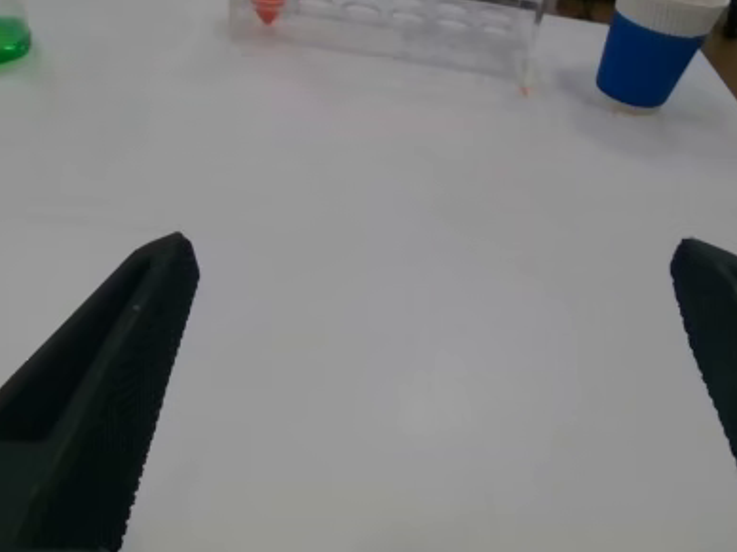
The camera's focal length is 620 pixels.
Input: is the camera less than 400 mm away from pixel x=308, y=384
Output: Yes
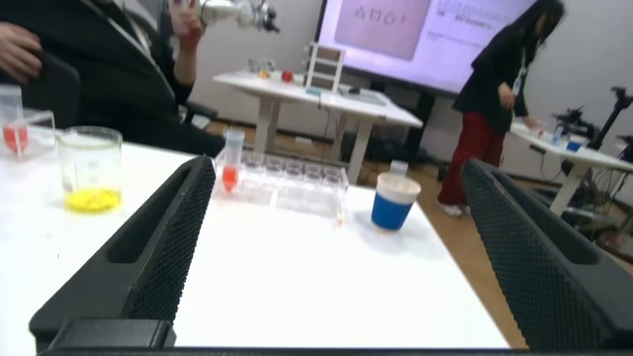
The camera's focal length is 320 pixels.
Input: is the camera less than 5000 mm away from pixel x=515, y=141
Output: Yes
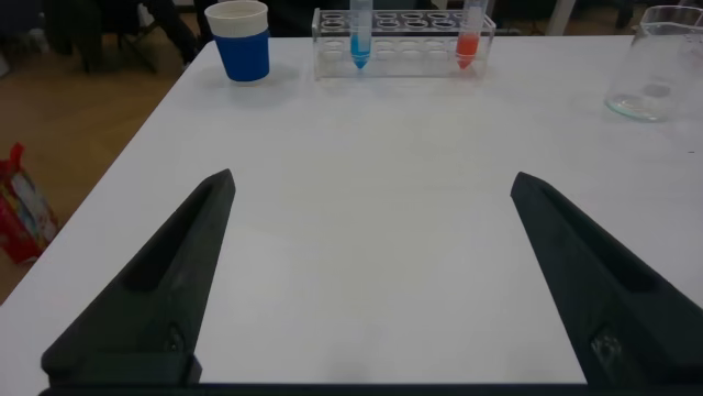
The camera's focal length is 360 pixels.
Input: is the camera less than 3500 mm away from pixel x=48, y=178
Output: Yes
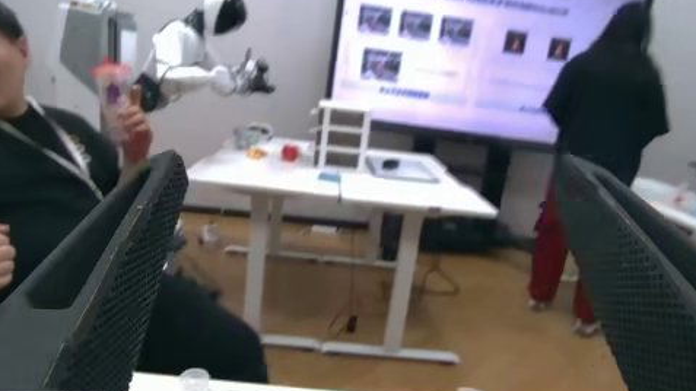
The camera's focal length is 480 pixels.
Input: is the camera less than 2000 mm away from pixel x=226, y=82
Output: Yes
